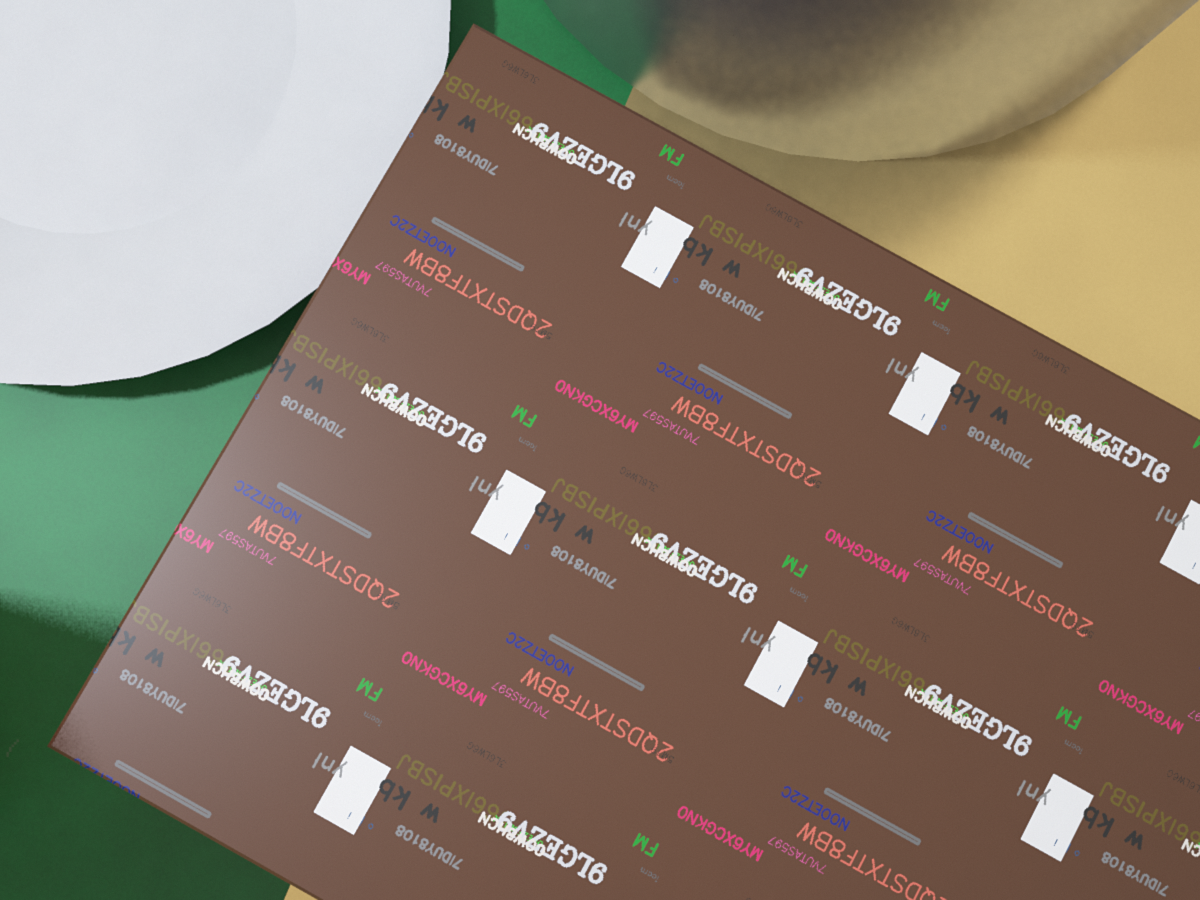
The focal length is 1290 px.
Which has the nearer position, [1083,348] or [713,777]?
[713,777]

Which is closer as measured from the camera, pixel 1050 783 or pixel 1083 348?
pixel 1050 783

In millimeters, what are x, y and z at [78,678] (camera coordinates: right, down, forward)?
(-121, 53, 299)

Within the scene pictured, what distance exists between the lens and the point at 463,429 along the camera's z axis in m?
0.246

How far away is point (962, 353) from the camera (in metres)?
0.249

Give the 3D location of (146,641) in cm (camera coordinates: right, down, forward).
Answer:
(-8.4, 3.6, 24.0)

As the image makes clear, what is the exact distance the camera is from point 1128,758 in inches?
9.55

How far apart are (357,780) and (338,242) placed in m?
0.122

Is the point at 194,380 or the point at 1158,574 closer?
the point at 1158,574

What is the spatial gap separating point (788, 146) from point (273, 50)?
0.414 ft

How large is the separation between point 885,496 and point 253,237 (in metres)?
0.156

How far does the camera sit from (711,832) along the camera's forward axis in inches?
9.42

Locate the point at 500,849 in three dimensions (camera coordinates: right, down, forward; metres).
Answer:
(-0.018, 0.074, 0.238)

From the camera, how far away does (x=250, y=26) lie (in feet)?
1.022

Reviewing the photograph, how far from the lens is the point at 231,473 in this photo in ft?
0.799

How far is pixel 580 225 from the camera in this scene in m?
0.250

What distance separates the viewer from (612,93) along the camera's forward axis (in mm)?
316

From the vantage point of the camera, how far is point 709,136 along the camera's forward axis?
315 millimetres

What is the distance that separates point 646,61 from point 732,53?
3.4cm

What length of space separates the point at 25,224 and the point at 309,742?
15.1cm

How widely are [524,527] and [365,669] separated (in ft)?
0.130
